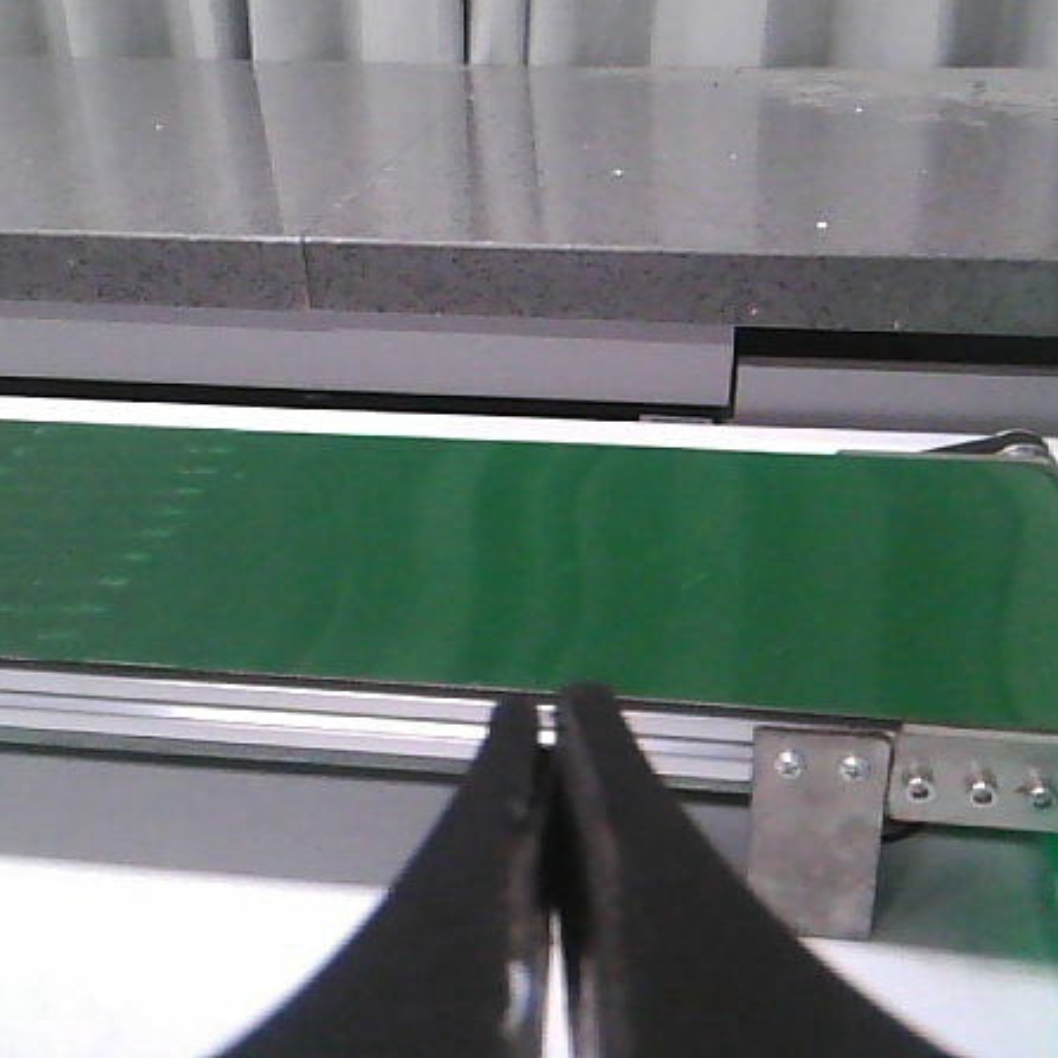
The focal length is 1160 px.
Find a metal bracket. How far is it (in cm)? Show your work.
Position in the image: (820, 779)
Opposite edges: (752, 824), (879, 837)
Span in pixels = sqrt((879 - 752)^2 + (837 - 824)^2) = 128 px
Actual span ≈ 3.3 cm
Distance = focal length * actual span / span in pixels = 1160 * 3.3 / 128 = 29.9 cm
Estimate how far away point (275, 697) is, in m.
0.32
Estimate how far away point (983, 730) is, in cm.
29.0
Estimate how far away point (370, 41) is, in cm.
117.2
